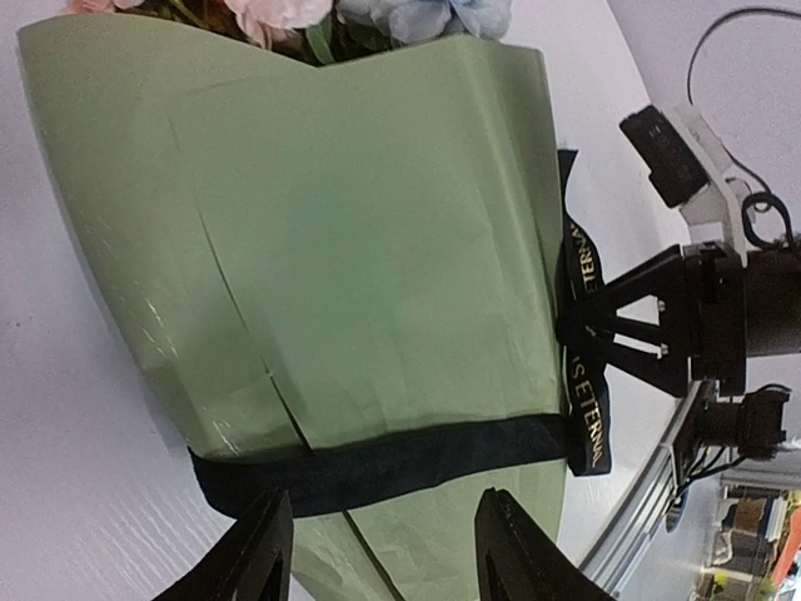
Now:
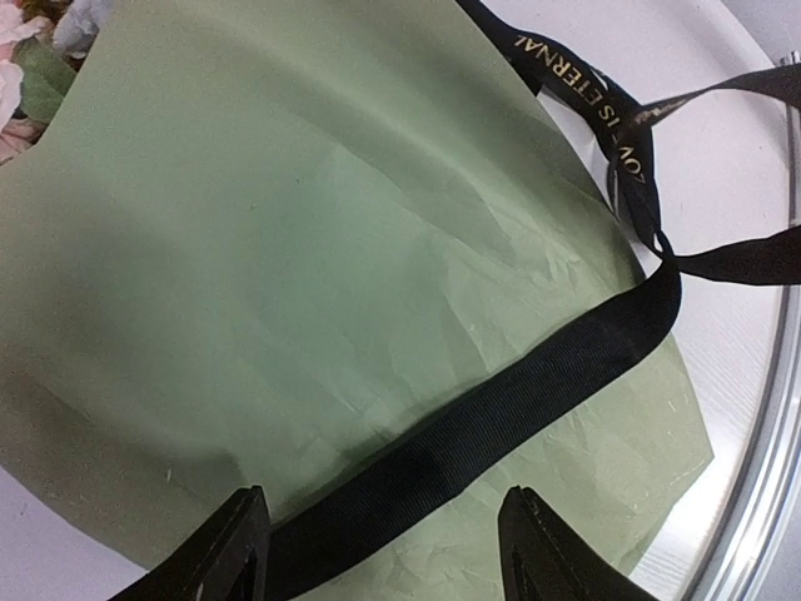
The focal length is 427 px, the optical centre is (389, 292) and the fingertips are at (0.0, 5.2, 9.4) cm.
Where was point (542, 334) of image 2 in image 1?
[518, 410]
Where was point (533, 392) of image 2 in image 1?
[500, 442]
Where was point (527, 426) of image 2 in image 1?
[490, 462]
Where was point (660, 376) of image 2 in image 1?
[553, 482]
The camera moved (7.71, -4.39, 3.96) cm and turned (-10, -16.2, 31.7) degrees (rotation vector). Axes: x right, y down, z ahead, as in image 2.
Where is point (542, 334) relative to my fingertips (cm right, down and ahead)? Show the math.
Same point in image 1: (518, 410)
Lens distortion: small
With the camera's turn undone = (518, 410) rotated by (10, 16.2, -31.7) degrees = (687, 216)
Shift in x = 687 − 542 = 145 px
Pixels from centre = 687 − 389 = 298 px
Depth = (focal length × move right − pixels from centre × move ahead) ÷ shift = (427 × 7.71 − 298 × 3.96) ÷ 145 = (3292.17 − 1180.08) ÷ 145 = 2112.09 ÷ 145 = 14.6 cm
Right of the camera ≈ 5.5 cm
Down from the camera ≈ 1.5 cm
Offset = (right, down, depth) − fingertips = (5.5, 1.5, 14.6) − (0.0, 5.2, 9.4) = (5.5, -3.7, 5.2) cm
If I closed now, would that point be between the fingertips? no
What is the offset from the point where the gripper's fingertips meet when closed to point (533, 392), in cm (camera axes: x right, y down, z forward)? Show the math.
Same point in image 1: (500, 442)
Lens distortion: small
With the camera's turn undone = (500, 442) rotated by (10, 16.2, -31.7) degrees = (683, 258)
Shift in x = 683 − 533 = 150 px
Pixels from centre = 683 − 389 = 294 px
Depth = (focal length × move right − pixels from centre × move ahead) ÷ shift = (427 × 7.71 − 294 × 3.96) ÷ 150 = (3292.17 − 1164.24) ÷ 150 = 2127.93 ÷ 150 = 14.2 cm
Right of the camera ≈ 5.1 cm
Down from the camera ≈ 3.5 cm
Offset = (right, down, depth) − fingertips = (5.1, 3.5, 14.2) − (0.0, 5.2, 9.4) = (5.1, -1.7, 4.8) cm
If I closed now, would that point be between the fingertips? no
